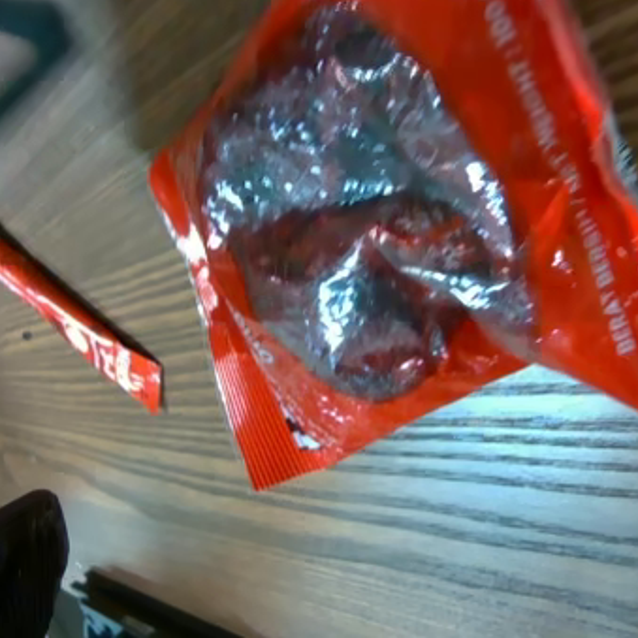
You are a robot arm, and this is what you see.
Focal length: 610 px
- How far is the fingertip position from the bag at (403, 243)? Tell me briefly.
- It's 4.8cm.
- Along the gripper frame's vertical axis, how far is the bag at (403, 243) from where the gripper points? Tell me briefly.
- It's 3.4cm up.
